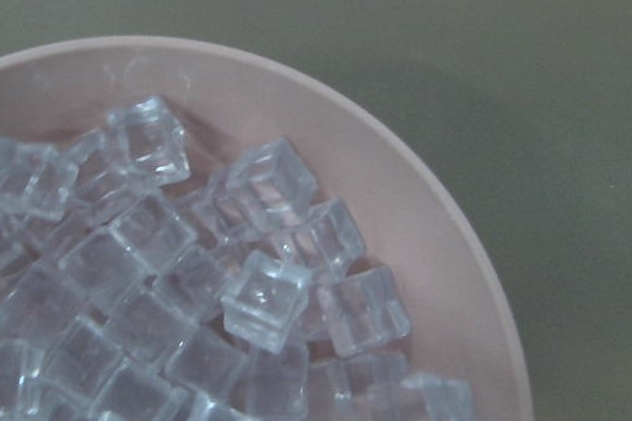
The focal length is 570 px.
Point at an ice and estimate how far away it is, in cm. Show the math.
Position in the image: (266, 297)
Endpoints: (245, 339), (283, 263)
Size in pixels = sqrt((283 - 245)**2 + (339 - 263)**2) = 85 px
Real size ~ 2.8 cm
Distance = focal length * real size / size in pixels = 570 * 2.8 / 85 = 18.8 cm
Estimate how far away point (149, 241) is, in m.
0.196
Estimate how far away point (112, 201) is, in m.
0.196
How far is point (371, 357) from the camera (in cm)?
19.3
